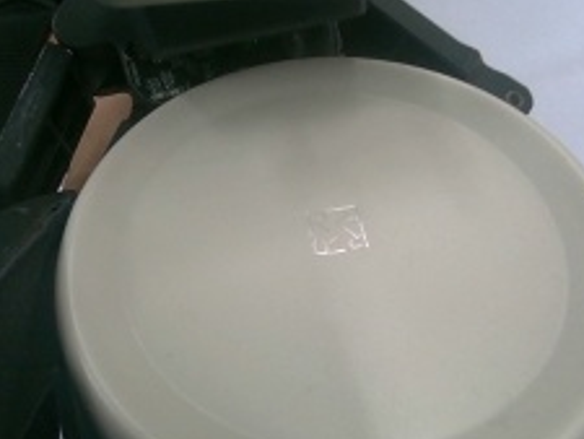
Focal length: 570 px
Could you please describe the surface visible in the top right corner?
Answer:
It is a plain, pale surface with a slight lilac tint.
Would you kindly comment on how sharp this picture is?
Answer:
The picture is rather soft and slightly blurry, with little fine detail.
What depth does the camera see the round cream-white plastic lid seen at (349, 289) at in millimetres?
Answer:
about 75 millimetres
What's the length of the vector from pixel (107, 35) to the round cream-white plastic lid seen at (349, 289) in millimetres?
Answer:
about 81 millimetres
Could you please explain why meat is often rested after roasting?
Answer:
Resting lets the juices settle back through the meat, so less is lost when it is carved.
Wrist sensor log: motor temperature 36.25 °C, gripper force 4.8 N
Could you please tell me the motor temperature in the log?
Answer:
It is 36.25 °C.
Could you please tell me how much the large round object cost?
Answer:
Sorry, the photo can't show that.
